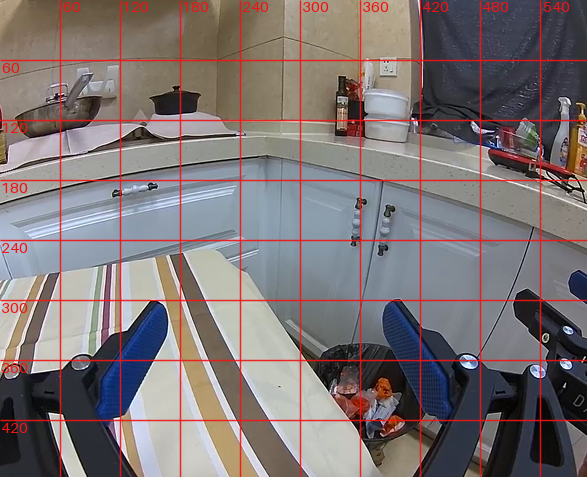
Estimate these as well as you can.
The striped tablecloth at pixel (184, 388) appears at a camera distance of 10.3 in.
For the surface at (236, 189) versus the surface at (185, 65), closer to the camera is the surface at (236, 189).
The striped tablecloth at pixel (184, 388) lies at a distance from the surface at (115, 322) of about 6.6 in.
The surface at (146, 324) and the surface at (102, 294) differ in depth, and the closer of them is the surface at (146, 324).
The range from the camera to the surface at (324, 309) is 33.1 in.
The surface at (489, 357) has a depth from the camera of 18.3 in.
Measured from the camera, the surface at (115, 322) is 13.4 in away.
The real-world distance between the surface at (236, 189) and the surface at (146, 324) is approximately 29.7 in.
